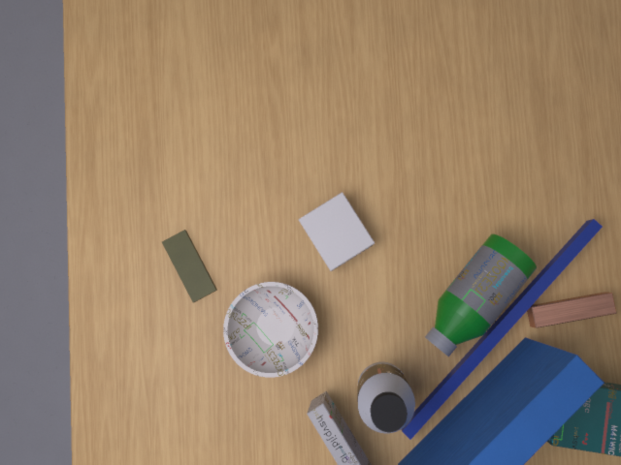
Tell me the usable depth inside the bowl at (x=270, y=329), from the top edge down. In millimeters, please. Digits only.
33
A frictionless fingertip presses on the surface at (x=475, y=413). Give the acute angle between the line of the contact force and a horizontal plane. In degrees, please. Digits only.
0
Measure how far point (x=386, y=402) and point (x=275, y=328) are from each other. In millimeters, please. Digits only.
161
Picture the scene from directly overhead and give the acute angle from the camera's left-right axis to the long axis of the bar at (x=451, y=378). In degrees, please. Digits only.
47
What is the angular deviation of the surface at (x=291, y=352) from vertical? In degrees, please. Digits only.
43
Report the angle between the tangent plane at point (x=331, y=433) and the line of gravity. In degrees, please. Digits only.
90
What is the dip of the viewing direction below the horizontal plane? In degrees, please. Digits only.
83
